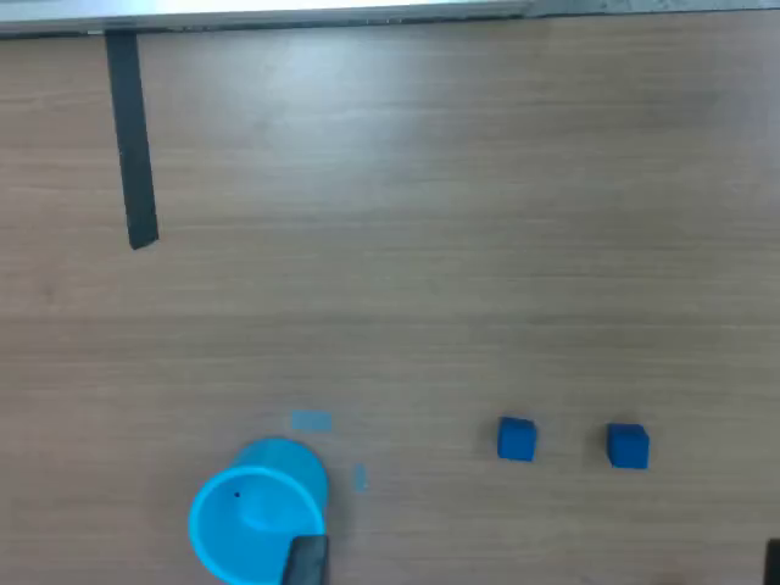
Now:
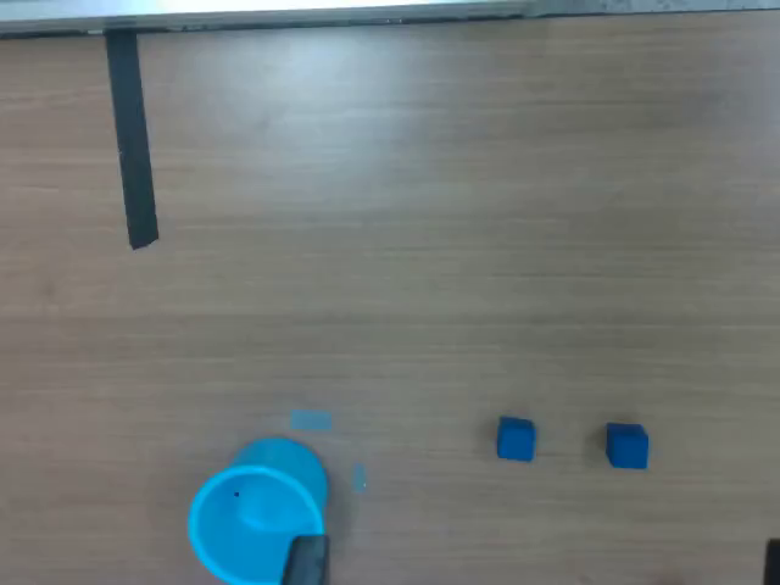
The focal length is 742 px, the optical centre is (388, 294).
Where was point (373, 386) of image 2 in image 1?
[373, 387]
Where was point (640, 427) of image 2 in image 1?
[641, 427]
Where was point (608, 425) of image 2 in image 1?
[609, 426]
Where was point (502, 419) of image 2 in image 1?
[503, 420]
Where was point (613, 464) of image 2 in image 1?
[614, 464]
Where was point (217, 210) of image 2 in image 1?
[217, 210]
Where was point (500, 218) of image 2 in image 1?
[500, 218]
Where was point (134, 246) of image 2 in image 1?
[134, 247]
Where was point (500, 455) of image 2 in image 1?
[500, 455]
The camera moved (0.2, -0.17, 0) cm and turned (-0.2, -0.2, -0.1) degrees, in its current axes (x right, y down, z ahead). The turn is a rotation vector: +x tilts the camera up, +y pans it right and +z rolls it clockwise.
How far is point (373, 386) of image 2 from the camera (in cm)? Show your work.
Match in image 1: (373, 387)
Lens distortion: small
Corrected for the turn = (373, 387) rotated by (0.2, 0.2, 0.1) degrees = (375, 384)
Parallax in x = 375 − 373 = 2 px, too small to triangulate
Depth by eye ≈ 59.1 cm
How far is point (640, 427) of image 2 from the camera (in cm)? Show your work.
Match in image 1: (641, 427)
Lens distortion: small
Corrected for the turn = (641, 427) rotated by (0.2, 0.2, 0.1) degrees = (644, 425)
Parallax in x = 644 − 640 = 4 px, too small to triangulate
Depth by eye ≈ 57.9 cm
